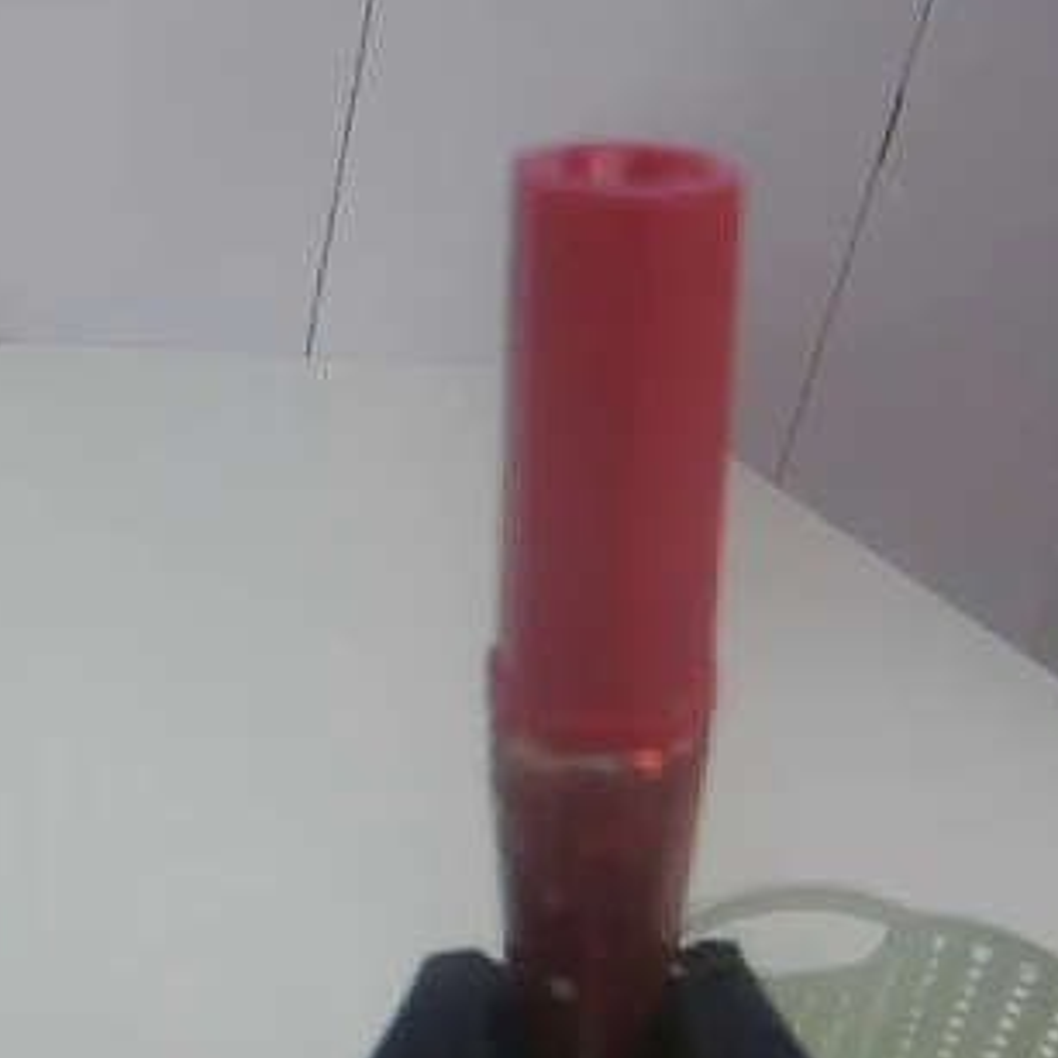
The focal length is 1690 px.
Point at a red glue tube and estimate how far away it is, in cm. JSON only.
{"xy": [625, 225], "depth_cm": 8.8}
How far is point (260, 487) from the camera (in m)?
0.812
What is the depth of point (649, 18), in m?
1.023
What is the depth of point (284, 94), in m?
0.935
